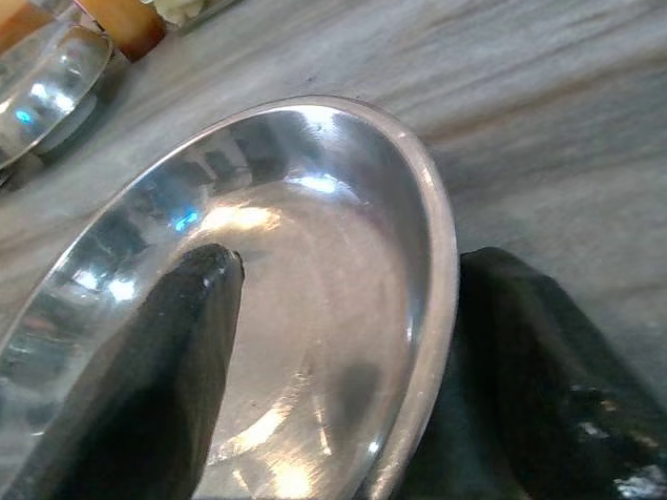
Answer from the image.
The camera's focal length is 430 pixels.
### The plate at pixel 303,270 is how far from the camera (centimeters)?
It's roughly 14.8 cm from the lens.

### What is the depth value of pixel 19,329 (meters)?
It's about 0.172 m away.

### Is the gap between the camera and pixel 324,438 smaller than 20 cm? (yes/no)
yes

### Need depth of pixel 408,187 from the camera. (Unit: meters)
The camera is 0.108 m from pixel 408,187.

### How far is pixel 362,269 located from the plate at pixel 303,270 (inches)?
About 1.0 in apart.

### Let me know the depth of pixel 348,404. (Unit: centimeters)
The depth is 11.0 cm.

